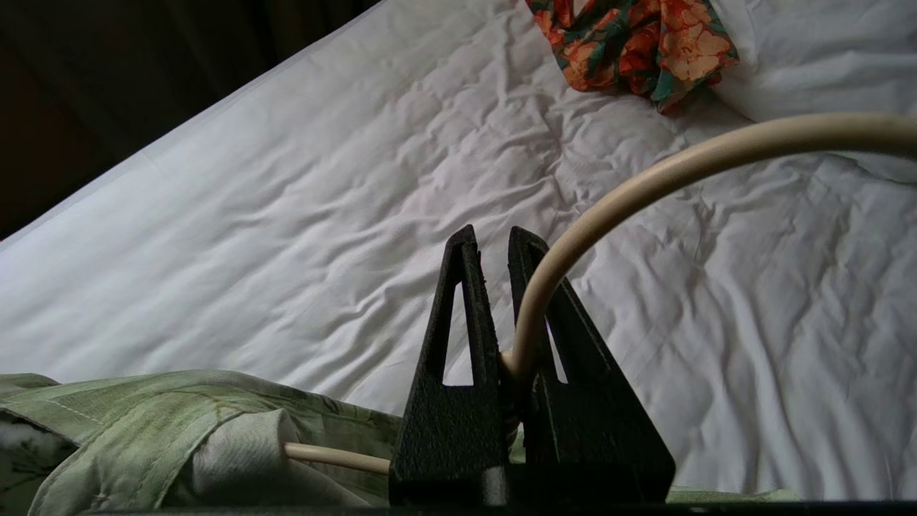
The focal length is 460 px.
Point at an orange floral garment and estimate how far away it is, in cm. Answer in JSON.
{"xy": [650, 45], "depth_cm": 67.0}
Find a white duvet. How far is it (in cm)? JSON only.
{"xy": [240, 256], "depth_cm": 55.1}
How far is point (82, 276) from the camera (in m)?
0.52
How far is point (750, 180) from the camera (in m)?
0.65
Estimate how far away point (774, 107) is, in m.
0.66
